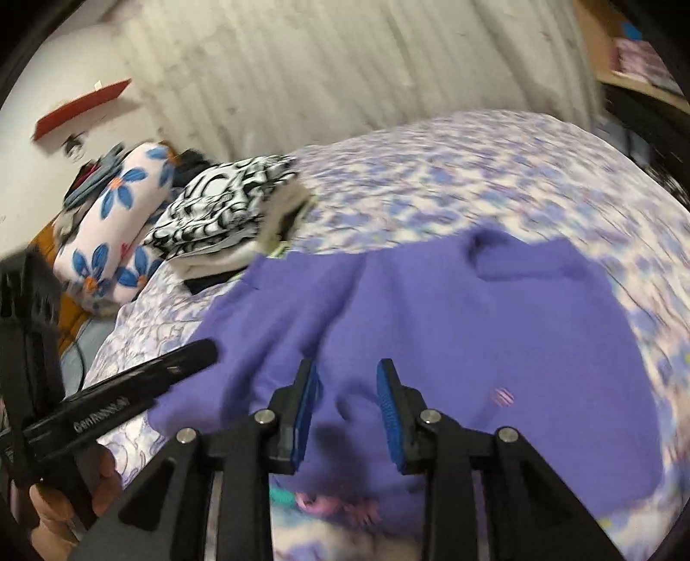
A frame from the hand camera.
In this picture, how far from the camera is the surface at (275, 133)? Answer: 120 centimetres
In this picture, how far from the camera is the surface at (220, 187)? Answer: 50 centimetres
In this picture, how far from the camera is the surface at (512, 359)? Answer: 18 centimetres
